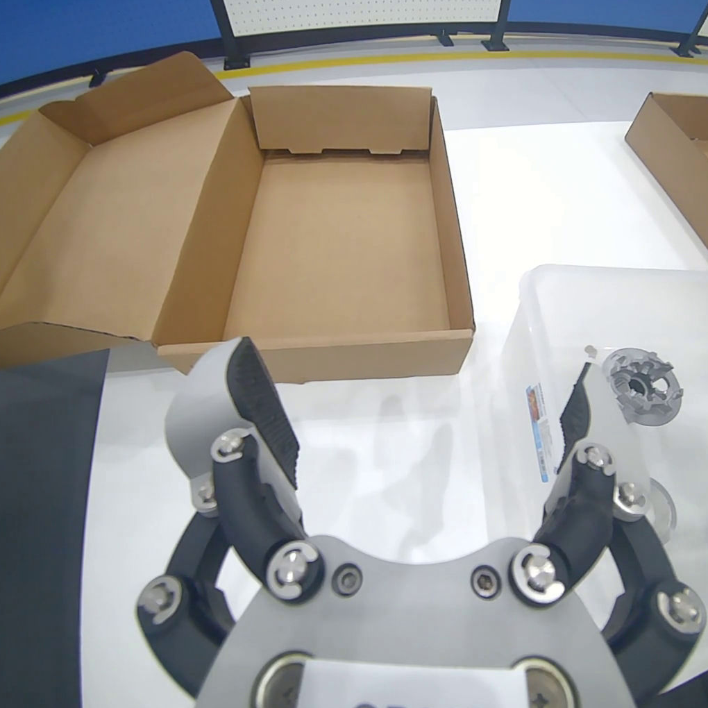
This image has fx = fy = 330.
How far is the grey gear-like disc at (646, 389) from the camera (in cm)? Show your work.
True span: about 5.8 cm
Endpoints: (628, 348), (663, 424)
Apparent span = sqrt((663 - 628)^2 + (424 - 348)^2) = 84 px
Depth = focal length * true span / apparent span = 330 * 5.8 / 84 = 22.8 cm
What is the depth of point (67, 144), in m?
0.351
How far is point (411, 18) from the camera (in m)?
1.395
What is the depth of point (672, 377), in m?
0.232
